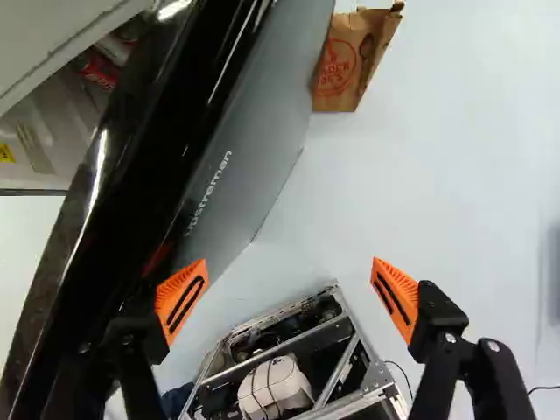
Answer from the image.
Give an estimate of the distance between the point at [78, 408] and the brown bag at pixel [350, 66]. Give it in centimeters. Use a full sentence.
In the real scene, the point at [78, 408] and the brown bag at pixel [350, 66] are separated by 87.7 cm, point to point.
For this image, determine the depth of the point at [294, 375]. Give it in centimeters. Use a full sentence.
In this image, the depth of the point at [294, 375] is roughly 50.9 cm.
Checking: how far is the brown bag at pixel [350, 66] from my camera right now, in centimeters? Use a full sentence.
The brown bag at pixel [350, 66] lies at roughly 67.4 cm from the camera.
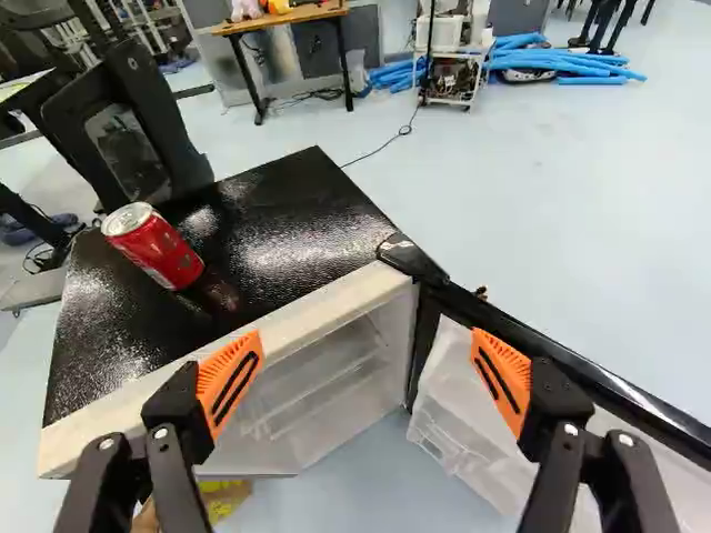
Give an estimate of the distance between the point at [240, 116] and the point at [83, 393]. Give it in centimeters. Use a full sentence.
In the real scene, the point at [240, 116] and the point at [83, 393] are separated by 318.0 cm, point to point.
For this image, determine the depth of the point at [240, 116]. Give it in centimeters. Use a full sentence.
In this image, the depth of the point at [240, 116] is roughly 270.2 cm.
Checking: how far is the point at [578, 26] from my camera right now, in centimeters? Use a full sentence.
The point at [578, 26] lies at roughly 342.1 cm from the camera.
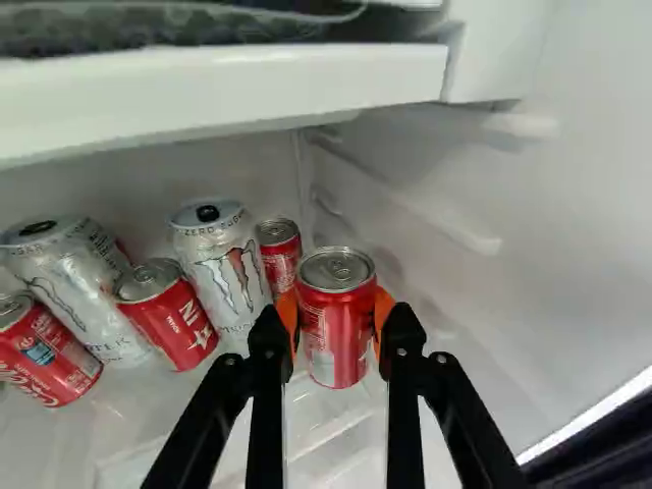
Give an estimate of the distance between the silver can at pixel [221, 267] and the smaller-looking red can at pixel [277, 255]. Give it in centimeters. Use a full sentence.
In the real scene, the silver can at pixel [221, 267] and the smaller-looking red can at pixel [277, 255] are separated by 6.5 cm, point to point.
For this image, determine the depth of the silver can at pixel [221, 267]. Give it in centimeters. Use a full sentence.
In this image, the depth of the silver can at pixel [221, 267] is roughly 19.3 cm.
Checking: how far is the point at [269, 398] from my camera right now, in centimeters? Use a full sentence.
The point at [269, 398] lies at roughly 10.4 cm from the camera.
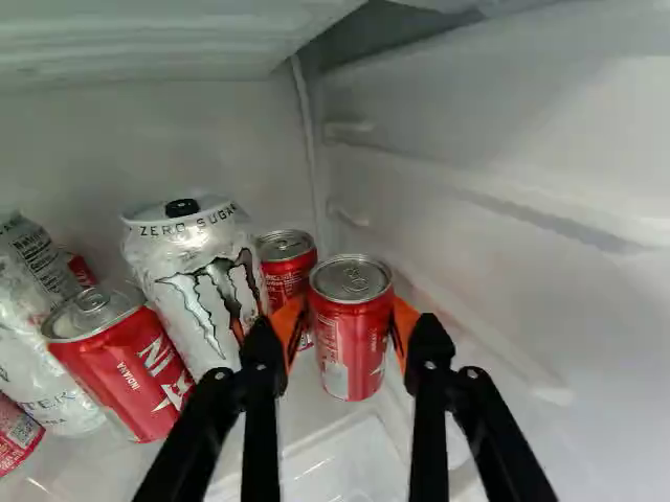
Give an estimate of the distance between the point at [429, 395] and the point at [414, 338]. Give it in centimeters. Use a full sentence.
In the real scene, the point at [429, 395] and the point at [414, 338] are separated by 3.0 cm, point to point.
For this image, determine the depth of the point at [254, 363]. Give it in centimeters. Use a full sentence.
In this image, the depth of the point at [254, 363] is roughly 12.1 cm.
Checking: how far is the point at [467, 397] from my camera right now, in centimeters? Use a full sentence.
The point at [467, 397] lies at roughly 11.2 cm from the camera.
